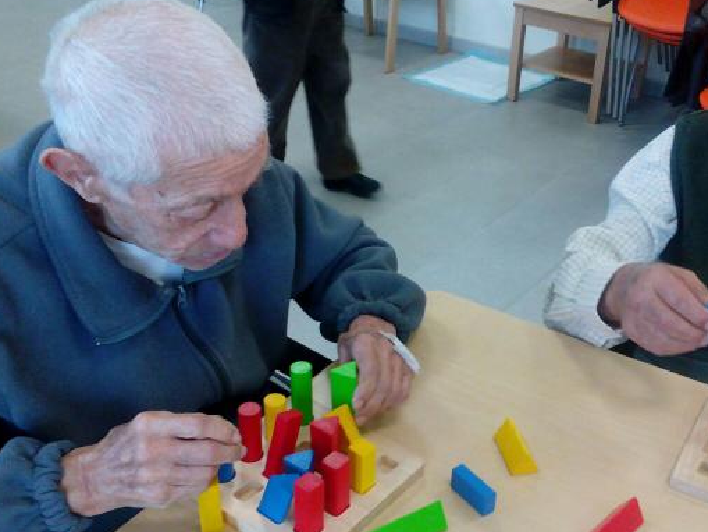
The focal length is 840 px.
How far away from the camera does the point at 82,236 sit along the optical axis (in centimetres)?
99

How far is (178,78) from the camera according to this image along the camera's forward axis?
0.85 metres

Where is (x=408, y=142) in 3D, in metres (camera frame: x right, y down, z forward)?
(0.26, -0.57, 3.95)

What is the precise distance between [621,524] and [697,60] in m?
2.66

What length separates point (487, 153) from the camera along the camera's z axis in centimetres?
383

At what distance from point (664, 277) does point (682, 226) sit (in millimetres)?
352

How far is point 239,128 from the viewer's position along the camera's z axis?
899mm

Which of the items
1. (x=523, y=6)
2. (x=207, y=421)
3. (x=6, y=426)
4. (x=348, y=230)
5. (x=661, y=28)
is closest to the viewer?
(x=207, y=421)

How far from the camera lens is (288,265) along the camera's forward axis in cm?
124

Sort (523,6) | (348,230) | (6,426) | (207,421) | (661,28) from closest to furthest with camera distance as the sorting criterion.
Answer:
(207,421) → (6,426) → (348,230) → (661,28) → (523,6)

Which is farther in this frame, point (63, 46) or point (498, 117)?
point (498, 117)

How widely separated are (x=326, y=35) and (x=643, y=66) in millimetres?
2005

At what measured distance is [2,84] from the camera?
15.1ft

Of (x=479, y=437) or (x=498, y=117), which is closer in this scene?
(x=479, y=437)

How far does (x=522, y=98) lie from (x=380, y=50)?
1.09 metres

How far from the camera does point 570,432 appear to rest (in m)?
1.04

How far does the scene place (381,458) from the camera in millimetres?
990

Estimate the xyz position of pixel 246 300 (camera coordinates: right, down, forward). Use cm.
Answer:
(-15, 5, 124)

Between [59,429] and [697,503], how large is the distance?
76 cm

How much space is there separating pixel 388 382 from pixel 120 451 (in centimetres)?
36

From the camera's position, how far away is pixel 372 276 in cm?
127

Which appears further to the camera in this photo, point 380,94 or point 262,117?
point 380,94

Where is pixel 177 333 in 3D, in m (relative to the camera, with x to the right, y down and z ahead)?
(-0.23, 0.09, 1.11)
